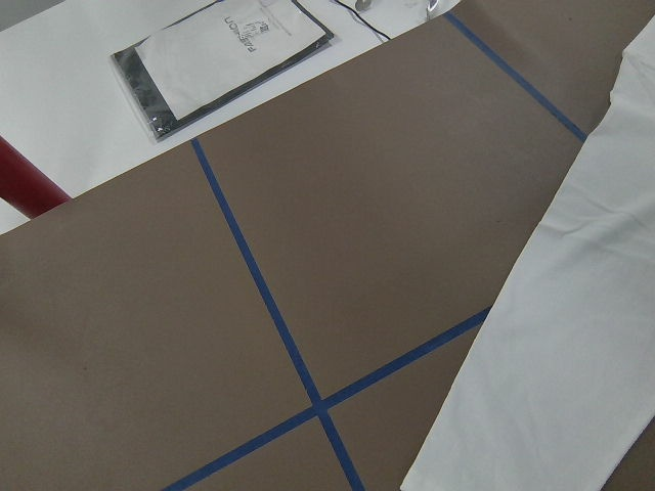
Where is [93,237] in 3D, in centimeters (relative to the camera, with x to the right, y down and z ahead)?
(-29.2, -1.3, 59.3)

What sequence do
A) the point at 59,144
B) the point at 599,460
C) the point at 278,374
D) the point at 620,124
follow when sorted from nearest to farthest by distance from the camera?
the point at 599,460 → the point at 278,374 → the point at 620,124 → the point at 59,144

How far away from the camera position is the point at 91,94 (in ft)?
2.917

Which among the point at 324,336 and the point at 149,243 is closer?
the point at 324,336

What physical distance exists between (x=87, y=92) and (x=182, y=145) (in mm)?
391

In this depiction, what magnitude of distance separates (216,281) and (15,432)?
25.5 cm

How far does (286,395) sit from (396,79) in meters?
0.428

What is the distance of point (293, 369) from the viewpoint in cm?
47.4

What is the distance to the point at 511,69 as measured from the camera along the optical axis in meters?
0.610

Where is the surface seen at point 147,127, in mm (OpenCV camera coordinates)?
(-311, -209, 823)

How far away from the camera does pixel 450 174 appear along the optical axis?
551 millimetres

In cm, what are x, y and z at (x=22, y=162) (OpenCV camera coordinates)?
(-43.0, -12.1, 66.6)

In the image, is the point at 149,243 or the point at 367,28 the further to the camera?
the point at 367,28

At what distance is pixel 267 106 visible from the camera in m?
0.649

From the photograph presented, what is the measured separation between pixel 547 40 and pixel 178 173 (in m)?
0.513

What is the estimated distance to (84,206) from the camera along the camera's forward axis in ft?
2.036

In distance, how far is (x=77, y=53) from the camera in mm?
958

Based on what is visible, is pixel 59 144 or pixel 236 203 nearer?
pixel 236 203

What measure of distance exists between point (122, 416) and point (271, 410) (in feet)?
0.511

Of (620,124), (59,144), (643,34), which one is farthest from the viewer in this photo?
(59,144)

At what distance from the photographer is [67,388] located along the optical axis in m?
0.505

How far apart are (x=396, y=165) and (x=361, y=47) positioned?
363 millimetres

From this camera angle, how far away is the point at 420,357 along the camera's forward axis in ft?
1.506
